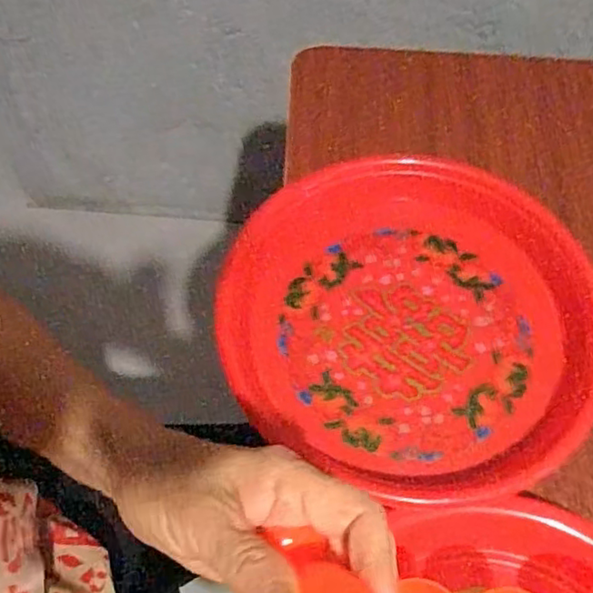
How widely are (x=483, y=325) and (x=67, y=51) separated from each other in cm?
69.1

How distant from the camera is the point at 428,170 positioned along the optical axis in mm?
477

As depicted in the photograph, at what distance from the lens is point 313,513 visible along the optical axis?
0.24 m

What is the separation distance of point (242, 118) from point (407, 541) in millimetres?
725

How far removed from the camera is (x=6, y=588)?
0.33 metres

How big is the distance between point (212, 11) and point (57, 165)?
15.68 inches

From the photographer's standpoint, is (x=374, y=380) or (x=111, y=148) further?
(x=111, y=148)

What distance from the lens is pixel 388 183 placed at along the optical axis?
0.48 meters

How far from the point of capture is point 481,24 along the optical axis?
78.1 cm

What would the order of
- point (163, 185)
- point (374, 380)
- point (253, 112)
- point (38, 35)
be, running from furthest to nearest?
1. point (163, 185)
2. point (253, 112)
3. point (38, 35)
4. point (374, 380)

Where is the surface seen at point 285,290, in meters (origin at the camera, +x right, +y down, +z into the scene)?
(-0.007, -0.001, 0.445)

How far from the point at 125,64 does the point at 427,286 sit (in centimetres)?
60.7

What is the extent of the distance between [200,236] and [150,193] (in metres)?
0.11

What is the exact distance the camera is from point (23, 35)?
0.85 m

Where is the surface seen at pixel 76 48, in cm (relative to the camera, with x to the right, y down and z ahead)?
(-28.5, -31.5, 86.1)

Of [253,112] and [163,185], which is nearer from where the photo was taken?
[253,112]

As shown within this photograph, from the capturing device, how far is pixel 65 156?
1.03m

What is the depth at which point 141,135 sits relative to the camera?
3.256 ft

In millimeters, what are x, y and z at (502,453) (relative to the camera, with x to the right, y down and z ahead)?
(133, 103, 392)

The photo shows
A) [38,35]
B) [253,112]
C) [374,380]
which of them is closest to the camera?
[374,380]

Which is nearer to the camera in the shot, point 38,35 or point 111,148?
point 38,35

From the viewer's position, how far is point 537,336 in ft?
1.43

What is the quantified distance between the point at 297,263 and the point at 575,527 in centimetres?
24.9
